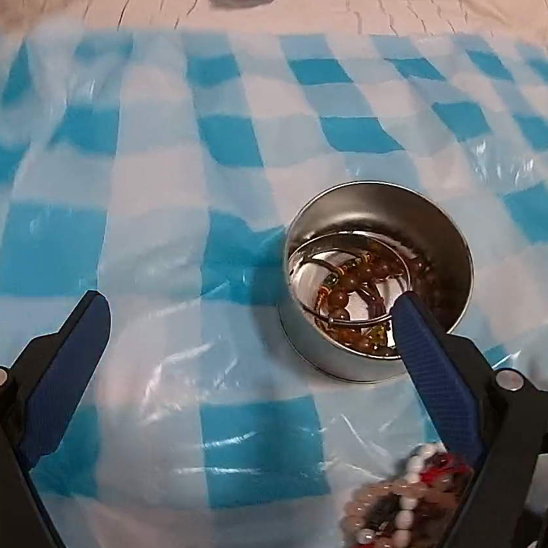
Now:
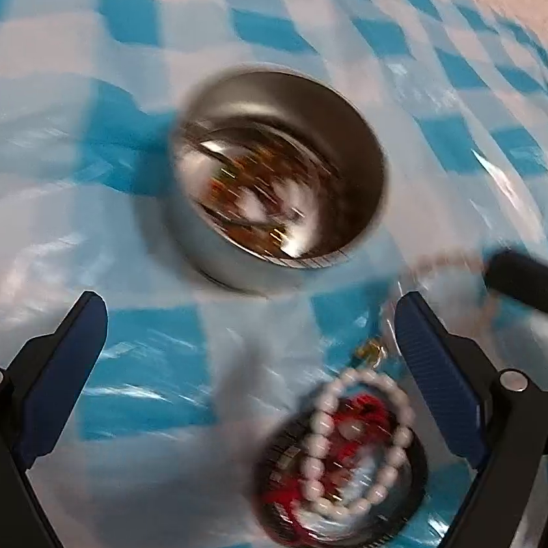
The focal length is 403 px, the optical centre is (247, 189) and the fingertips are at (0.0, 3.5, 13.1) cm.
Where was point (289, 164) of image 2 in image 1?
[387, 264]
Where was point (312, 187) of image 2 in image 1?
[409, 281]
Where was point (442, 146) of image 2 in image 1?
[526, 218]
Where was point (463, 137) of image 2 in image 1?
[546, 203]
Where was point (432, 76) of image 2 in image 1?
[512, 147]
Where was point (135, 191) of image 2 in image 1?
[254, 302]
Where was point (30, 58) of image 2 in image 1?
[148, 193]
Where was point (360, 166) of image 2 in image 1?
[450, 255]
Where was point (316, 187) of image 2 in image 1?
[413, 281]
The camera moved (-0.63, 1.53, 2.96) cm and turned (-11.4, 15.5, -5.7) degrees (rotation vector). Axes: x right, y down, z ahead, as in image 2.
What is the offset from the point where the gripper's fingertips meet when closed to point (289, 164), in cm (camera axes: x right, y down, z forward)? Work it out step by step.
Same point in image 1: (387, 264)
Lens distortion: too large to triangulate
Depth by eye ≈ 20.7 cm
Right of the camera = (x - centre x) * depth / focal length = (289 - 247) * 20.7 / 403 = 2.2 cm
Down from the camera = (y - centre y) * depth / focal length = (164 - 189) * 20.7 / 403 = -1.3 cm
Offset = (right, down, depth) - fingertips = (2.2, -1.3, 20.7) - (0.0, 3.5, 13.1) = (2.2, -4.8, 7.6) cm
Between the fingers? no
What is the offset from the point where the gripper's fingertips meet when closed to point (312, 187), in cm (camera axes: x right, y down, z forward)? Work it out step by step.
Same point in image 1: (409, 281)
Lens distortion: too large to triangulate
Depth by eye ≈ 20.3 cm
Right of the camera = (x - centre x) * depth / focal length = (312 - 247) * 20.3 / 403 = 3.3 cm
Down from the camera = (y - centre y) * depth / focal length = (187 - 189) * 20.3 / 403 = -0.1 cm
Offset = (right, down, depth) - fingertips = (3.3, -0.1, 20.3) - (0.0, 3.5, 13.1) = (3.3, -3.6, 7.2) cm
Between the fingers? no
